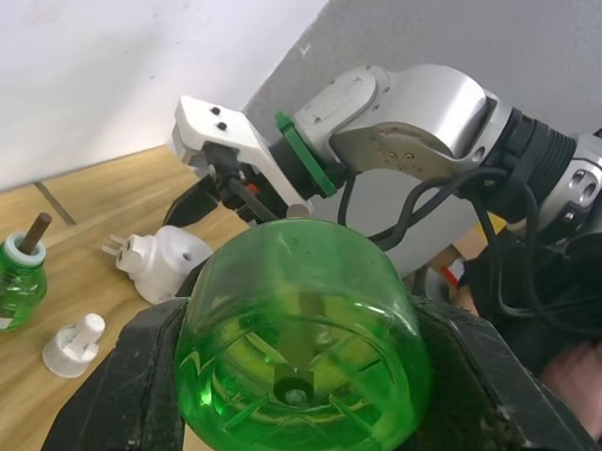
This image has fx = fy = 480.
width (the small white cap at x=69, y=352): 1.0 inches
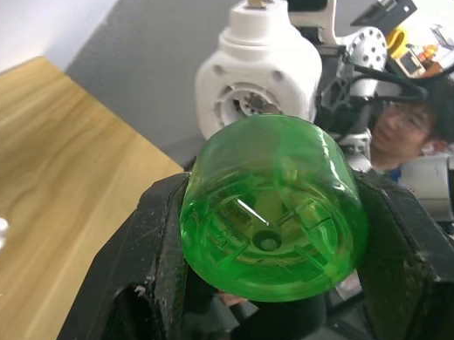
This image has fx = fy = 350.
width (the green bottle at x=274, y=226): 1.6 inches
